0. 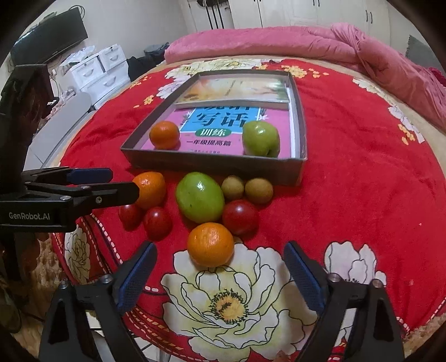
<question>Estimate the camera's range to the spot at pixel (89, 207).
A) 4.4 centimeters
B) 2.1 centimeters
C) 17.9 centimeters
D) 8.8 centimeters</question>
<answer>D</answer>
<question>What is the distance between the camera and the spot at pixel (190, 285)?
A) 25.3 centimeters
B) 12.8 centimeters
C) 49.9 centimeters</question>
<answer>B</answer>
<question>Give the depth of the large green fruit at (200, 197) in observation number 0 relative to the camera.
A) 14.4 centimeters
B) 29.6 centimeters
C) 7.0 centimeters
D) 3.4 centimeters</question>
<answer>A</answer>
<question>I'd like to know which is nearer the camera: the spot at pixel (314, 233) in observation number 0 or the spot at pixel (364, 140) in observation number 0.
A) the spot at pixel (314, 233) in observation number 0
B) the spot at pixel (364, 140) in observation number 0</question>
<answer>A</answer>
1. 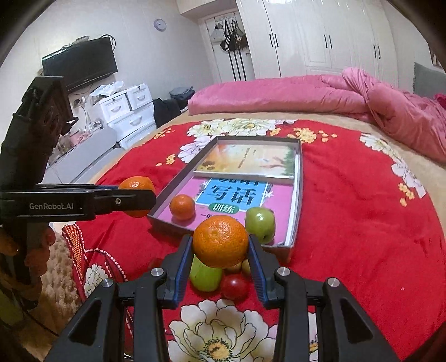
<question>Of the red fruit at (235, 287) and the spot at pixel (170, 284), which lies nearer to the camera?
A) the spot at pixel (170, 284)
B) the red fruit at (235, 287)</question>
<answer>A</answer>
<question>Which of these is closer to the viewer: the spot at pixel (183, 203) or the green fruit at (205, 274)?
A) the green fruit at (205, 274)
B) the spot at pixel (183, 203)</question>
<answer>A</answer>
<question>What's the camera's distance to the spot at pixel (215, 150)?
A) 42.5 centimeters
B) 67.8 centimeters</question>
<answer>A</answer>
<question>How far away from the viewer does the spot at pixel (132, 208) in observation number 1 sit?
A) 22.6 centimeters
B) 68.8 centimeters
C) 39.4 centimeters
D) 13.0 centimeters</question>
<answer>D</answer>
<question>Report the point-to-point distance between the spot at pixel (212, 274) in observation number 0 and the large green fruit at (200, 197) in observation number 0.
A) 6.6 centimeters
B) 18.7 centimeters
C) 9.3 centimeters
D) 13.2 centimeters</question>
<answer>A</answer>
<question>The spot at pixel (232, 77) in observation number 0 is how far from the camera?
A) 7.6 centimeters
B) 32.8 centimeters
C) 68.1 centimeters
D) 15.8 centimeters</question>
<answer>B</answer>
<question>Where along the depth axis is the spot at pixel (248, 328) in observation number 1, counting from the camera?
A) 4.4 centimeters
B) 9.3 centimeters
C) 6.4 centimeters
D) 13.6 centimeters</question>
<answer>D</answer>
